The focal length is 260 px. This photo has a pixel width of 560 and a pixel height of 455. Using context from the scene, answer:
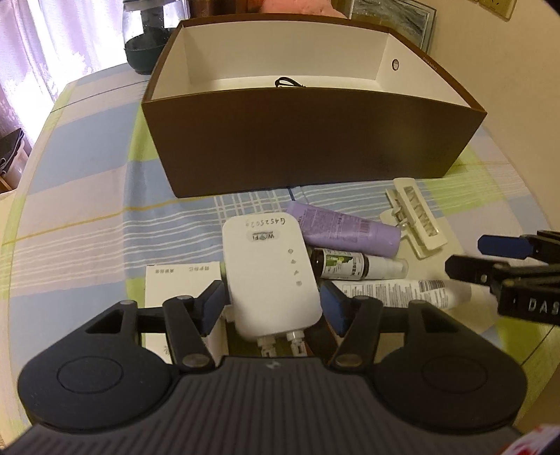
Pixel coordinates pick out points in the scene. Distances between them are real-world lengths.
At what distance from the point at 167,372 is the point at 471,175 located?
432 millimetres

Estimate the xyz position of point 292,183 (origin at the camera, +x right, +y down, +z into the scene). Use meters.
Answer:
(0.019, -0.041, 0.268)

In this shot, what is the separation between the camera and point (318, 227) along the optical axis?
23.4cm

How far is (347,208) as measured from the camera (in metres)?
0.263

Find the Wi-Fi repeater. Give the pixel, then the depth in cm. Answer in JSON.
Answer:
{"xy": [270, 270], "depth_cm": 17.0}

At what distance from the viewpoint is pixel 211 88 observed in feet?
1.192

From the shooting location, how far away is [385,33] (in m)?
0.325

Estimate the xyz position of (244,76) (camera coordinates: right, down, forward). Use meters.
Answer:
(-0.048, -0.242, 0.384)

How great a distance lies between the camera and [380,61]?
1.242ft

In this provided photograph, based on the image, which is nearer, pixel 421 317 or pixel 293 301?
pixel 421 317

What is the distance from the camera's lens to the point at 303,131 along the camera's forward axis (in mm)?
206

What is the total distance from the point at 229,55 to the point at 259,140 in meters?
0.243

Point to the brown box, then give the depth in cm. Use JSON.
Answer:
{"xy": [308, 140], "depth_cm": 21.6}

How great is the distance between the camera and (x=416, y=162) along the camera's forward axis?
26.4 cm

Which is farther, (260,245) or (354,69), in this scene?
(354,69)

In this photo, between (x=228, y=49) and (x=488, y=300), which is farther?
(x=228, y=49)

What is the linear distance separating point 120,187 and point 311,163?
21.0cm

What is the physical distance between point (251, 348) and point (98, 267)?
0.162 meters

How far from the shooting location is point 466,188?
296 millimetres
